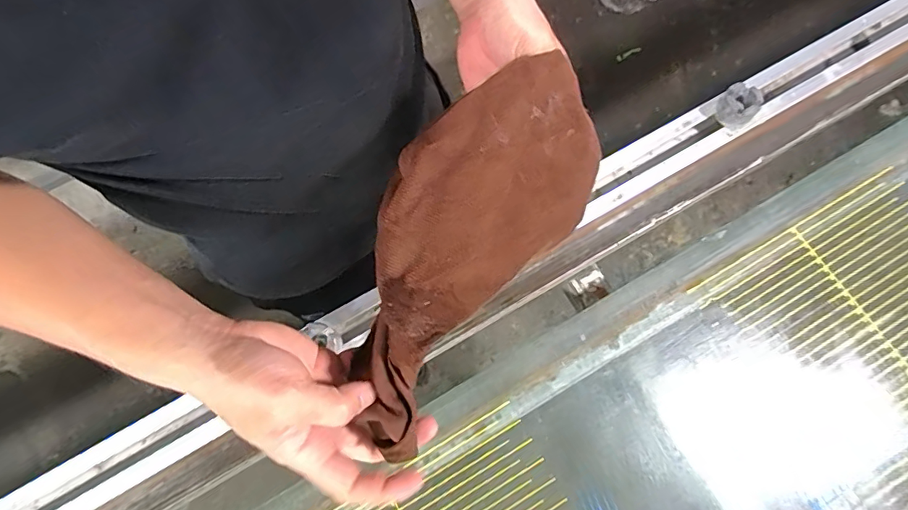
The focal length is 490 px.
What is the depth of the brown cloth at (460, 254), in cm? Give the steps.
Opposite edges: (571, 63), (348, 379)
Real size: about 25.6 cm
Apparent size = sqrt((571 - 348)^2 + (379 - 63)^2) = 387 px
Distance = focal length * real size / apparent size = 490 * 25.6 / 387 = 32.4 cm
